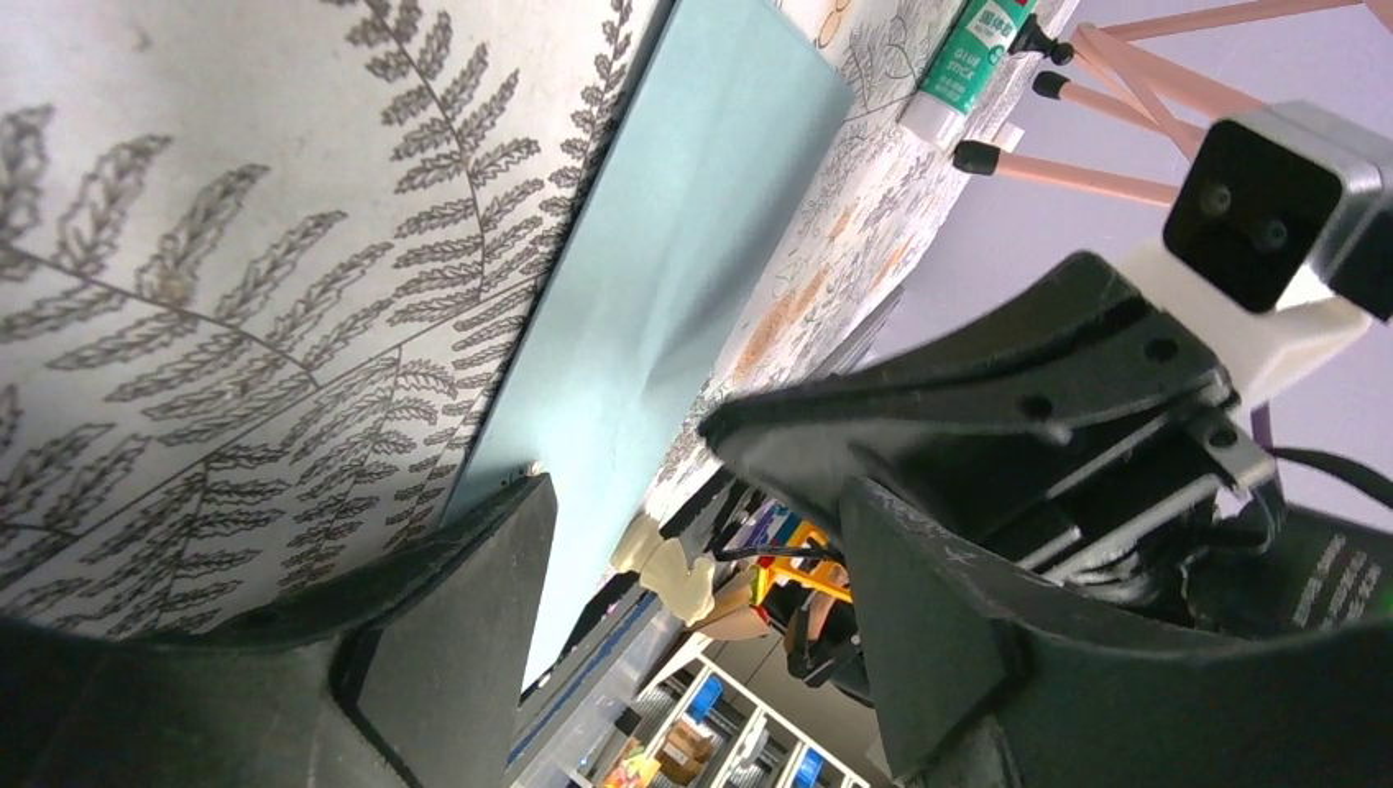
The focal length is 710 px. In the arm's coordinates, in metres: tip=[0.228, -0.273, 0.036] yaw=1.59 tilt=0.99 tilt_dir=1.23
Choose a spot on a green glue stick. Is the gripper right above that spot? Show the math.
Green glue stick: at (930, 105)
Going straight down, the gripper lands at: (585, 418)
Error right in the picture ≈ 0.170 m
Error up in the picture ≈ -0.041 m (measured in the arm's xy plane; from this camera angle, the point appears above the landing spot)
Picture right, in the arm's axes = (cos(yaw), sin(yaw)) = (cos(1.59), sin(1.59)) = (-0.019, 1.000)
Picture up, in the arm's axes = (-sin(yaw), cos(yaw)) = (-1.000, -0.019)
Move = error right × picture right + error up × picture up = 0.170 × (-0.019, 1.000) + (-0.041) × (-1.000, -0.019) = (0.038, 0.171) m
New position = tip + move = (0.228, -0.273) + (0.038, 0.171) = (0.266, -0.102) m
Length of the move = √(0.038² + 0.171²) = 0.175 m
Lined up (within 0.02 m)? 0.175 ≥ 0.02, so no
